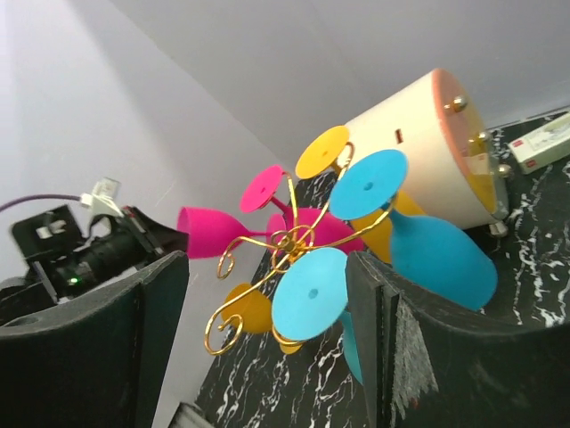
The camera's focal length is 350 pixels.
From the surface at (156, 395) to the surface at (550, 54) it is 74.2 centimetres.
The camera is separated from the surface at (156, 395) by 11.1 centimetres.
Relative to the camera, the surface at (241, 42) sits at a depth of 80.7 centimetres.
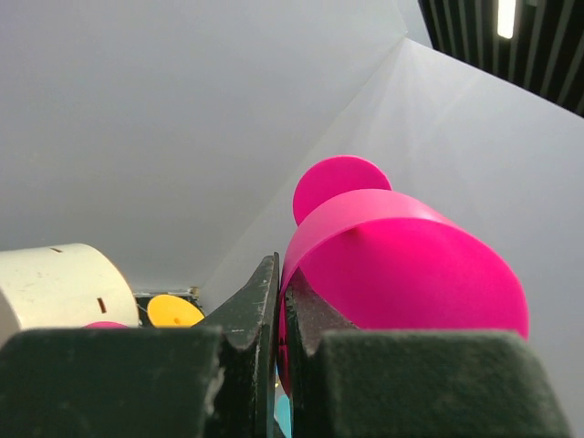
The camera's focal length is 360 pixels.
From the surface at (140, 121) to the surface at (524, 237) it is 78.2 centimetres.
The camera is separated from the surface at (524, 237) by 70.7 centimetres.
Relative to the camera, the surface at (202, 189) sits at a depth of 87.5 centimetres.
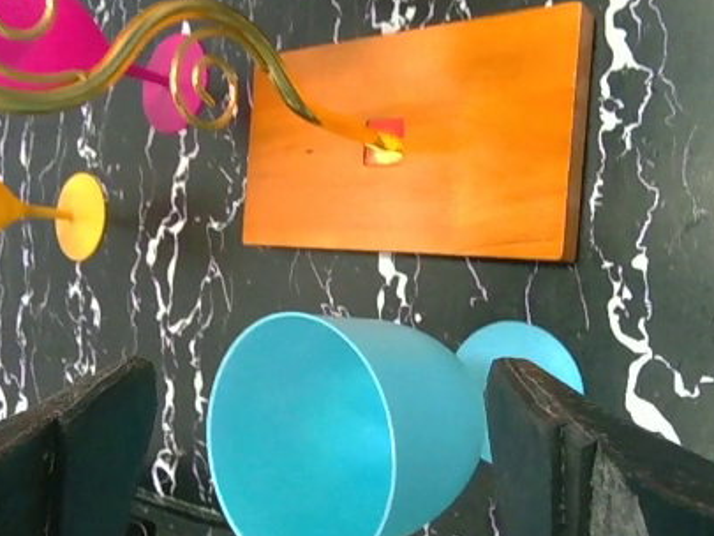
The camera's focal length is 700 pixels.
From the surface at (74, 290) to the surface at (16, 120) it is 19.8 centimetres.
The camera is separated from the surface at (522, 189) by 33.2 centimetres.
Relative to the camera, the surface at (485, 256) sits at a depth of 34.3 centimetres.
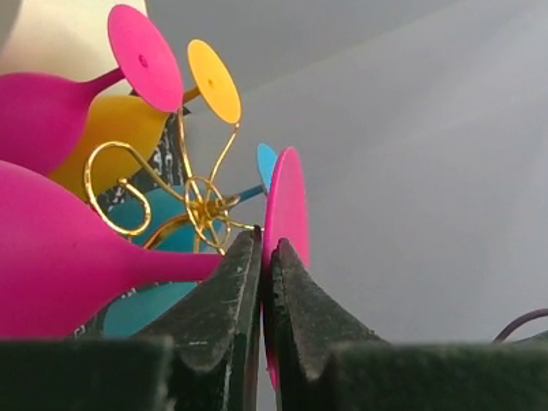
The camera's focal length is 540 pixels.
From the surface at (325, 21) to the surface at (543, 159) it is 45.2 centimetres.
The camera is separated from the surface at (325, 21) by 98.3 centimetres.
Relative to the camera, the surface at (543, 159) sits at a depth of 83.2 centimetres.
